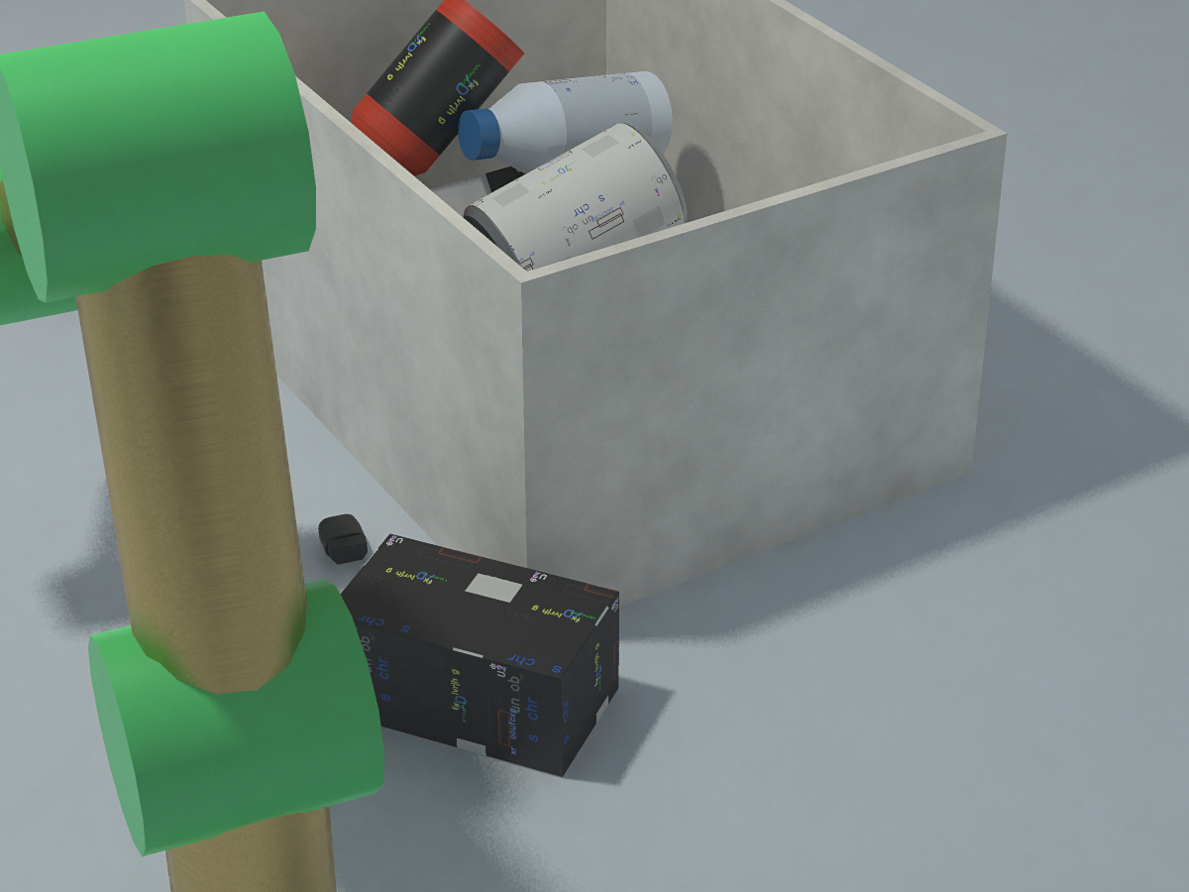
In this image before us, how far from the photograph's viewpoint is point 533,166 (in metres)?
1.46

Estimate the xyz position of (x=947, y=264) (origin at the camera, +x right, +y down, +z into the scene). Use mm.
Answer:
(192, -99, 1311)

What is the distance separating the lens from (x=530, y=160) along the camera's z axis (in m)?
1.46

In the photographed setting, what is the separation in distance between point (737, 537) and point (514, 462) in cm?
16.3

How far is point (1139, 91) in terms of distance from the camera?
182.8 centimetres

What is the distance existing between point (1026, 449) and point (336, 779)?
2.100ft

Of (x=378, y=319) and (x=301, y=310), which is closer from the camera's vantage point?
(x=378, y=319)

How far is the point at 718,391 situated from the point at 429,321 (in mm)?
156

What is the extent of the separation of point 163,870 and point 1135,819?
1.530ft

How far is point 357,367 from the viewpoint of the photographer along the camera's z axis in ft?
4.51

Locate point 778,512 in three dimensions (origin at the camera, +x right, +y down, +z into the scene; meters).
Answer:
(0.102, 0.037, 1.336)

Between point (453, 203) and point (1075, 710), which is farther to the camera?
point (453, 203)

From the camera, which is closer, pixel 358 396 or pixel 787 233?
pixel 787 233

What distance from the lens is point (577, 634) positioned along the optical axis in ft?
3.88

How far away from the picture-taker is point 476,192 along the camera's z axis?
4.875 feet

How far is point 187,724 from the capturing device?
2.893 ft

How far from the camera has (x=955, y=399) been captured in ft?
4.50
